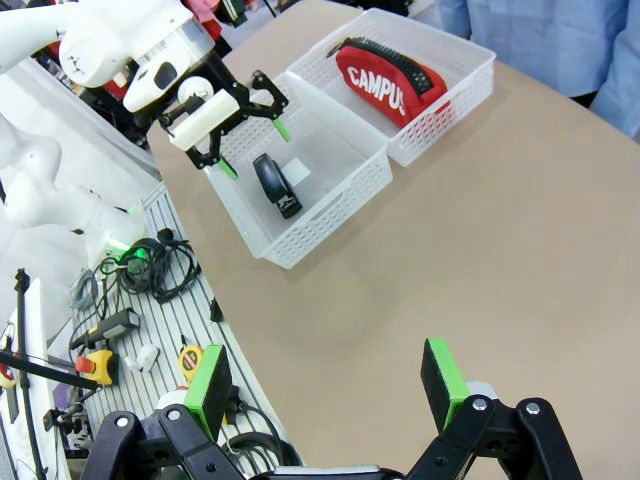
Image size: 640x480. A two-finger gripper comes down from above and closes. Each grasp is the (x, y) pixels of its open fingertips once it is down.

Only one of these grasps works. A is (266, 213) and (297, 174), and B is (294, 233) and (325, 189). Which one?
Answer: A

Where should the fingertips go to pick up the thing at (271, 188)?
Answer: [[259, 200], [297, 171]]

